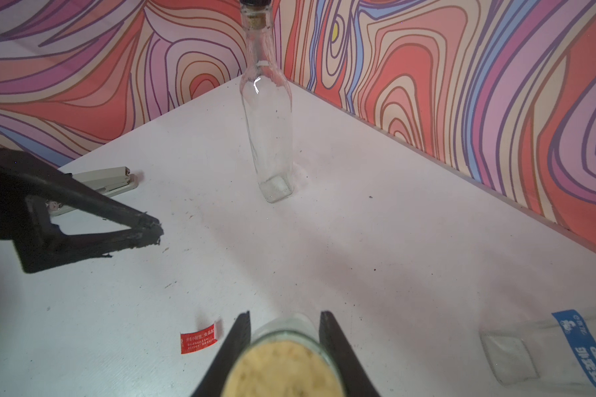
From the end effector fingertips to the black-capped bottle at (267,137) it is twenty-four centimetres.
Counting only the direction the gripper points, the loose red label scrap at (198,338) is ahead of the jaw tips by twelve centimetres.
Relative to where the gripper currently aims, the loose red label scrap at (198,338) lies twelve centimetres to the left and nineteen centimetres down.
